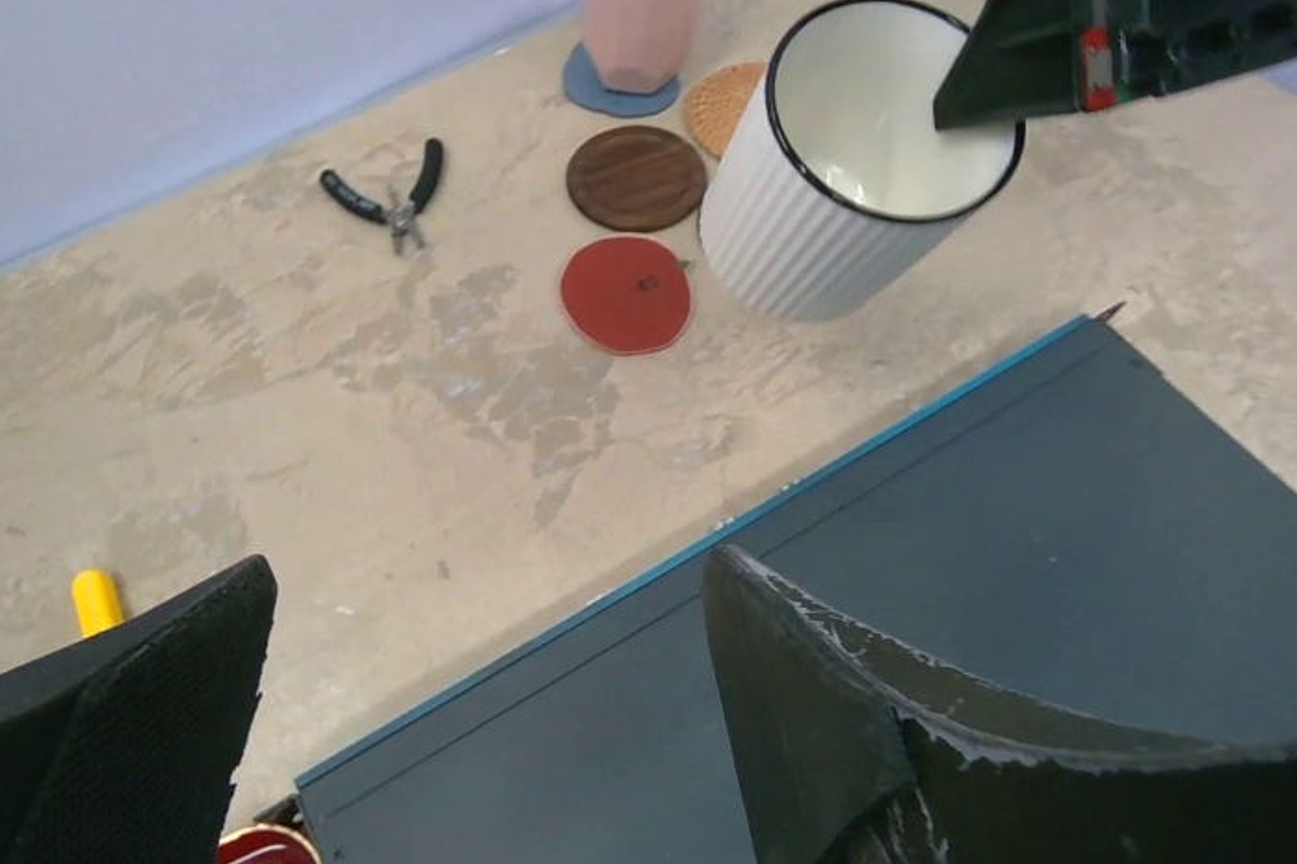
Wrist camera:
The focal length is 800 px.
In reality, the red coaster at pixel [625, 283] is 8 centimetres wide.
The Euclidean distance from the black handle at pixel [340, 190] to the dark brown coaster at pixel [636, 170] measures 19 centimetres.
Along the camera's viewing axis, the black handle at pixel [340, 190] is 52 centimetres out.
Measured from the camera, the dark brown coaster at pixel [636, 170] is 52 centimetres away.
